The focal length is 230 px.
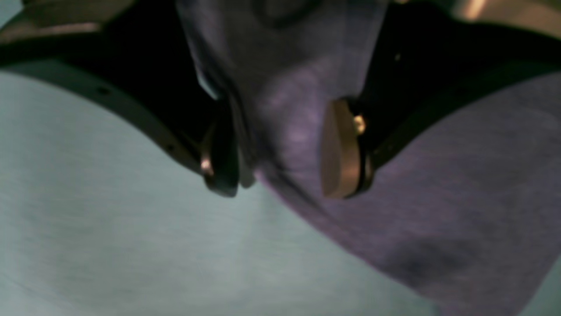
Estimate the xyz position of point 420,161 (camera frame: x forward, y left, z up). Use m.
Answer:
(0.133, -0.079, -0.002)

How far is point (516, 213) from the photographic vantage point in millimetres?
140

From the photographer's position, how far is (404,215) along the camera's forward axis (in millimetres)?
137

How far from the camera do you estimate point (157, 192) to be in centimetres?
11.4

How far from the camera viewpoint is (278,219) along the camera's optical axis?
126 millimetres

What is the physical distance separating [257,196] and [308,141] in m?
0.040

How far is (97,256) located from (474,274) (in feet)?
0.681

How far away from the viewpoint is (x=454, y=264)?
141 mm

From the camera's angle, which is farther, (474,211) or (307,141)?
(474,211)

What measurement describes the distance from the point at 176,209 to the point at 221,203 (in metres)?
0.021

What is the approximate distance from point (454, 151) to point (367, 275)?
8.6 centimetres

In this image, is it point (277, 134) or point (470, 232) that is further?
point (470, 232)

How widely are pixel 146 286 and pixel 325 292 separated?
95 millimetres

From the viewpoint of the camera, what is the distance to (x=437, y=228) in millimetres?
140

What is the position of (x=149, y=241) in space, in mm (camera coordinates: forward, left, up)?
(116, 64, -41)

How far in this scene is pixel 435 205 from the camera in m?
0.139

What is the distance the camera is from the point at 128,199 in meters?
0.112

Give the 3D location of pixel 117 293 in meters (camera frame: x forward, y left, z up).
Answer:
(0.116, 0.080, -0.067)

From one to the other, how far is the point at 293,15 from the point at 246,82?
0.118 ft

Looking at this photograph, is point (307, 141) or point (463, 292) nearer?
point (307, 141)

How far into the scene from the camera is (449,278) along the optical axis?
14.2 centimetres
